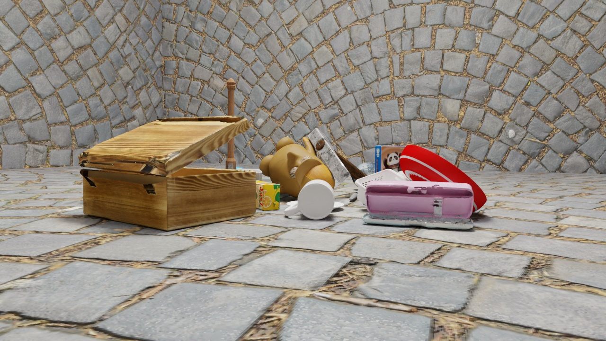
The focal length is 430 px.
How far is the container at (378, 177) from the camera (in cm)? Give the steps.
Opposite edges: (357, 199), (403, 172)
Real size ≈ 12.4 cm
Apparent size = √((403 - 357)² + (199 - 172)²) = 53 px
Distance from the camera = focal length · real size / apparent size = 430 · 12.4 / 53 = 100.6 cm
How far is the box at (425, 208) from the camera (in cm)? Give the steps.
Opposite edges: (365, 199), (474, 205)
Real size ≈ 20.5 cm
Apparent size = √((474 - 365)² + (205 - 199)²) = 109 px
Distance from the camera = focal length · real size / apparent size = 430 · 20.5 / 109 = 80.9 cm
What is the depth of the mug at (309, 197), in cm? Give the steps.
Opposite edges: (287, 203), (335, 203)
Real size ≈ 10.0 cm
Apparent size = 335 - 287 = 48 px
Distance from the camera = focal length · real size / apparent size = 430 · 10.0 / 48 = 89.6 cm
